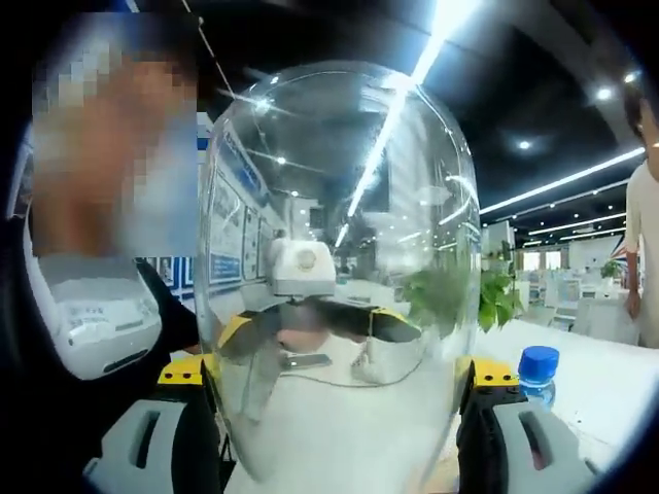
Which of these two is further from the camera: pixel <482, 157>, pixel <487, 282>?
pixel <482, 157>
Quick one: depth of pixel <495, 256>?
roughly 3.58 m
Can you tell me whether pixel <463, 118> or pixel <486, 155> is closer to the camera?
pixel <463, 118>
